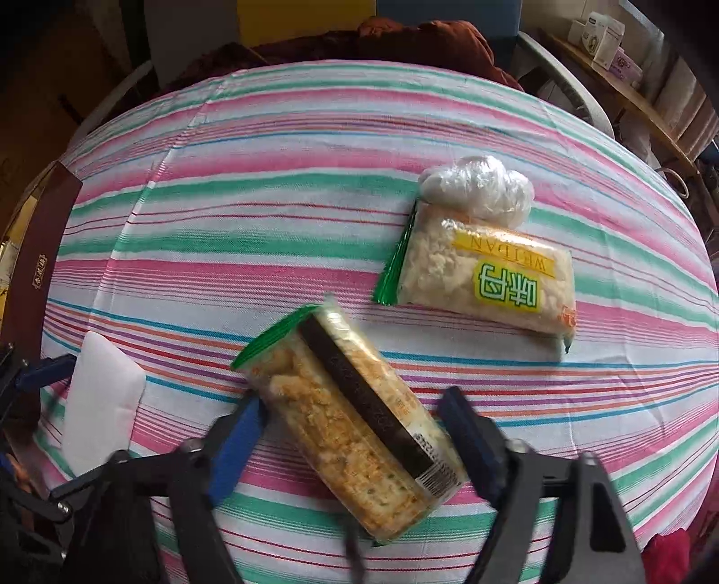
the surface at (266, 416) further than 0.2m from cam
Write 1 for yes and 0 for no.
0
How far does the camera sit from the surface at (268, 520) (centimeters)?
~10.0cm
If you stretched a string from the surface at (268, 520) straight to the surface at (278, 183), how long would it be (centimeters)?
~18.7cm
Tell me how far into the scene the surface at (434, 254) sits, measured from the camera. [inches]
~4.6in
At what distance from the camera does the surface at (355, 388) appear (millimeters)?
~94mm
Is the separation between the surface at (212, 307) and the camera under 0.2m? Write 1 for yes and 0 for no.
1
